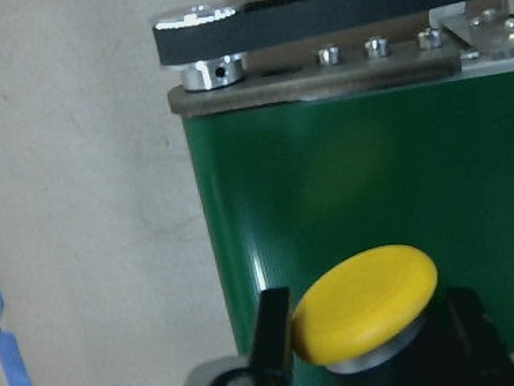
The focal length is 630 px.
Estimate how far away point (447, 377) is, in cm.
13.7
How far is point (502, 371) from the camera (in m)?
0.116
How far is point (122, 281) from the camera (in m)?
0.266
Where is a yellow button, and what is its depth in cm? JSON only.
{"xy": [363, 302], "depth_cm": 13.9}
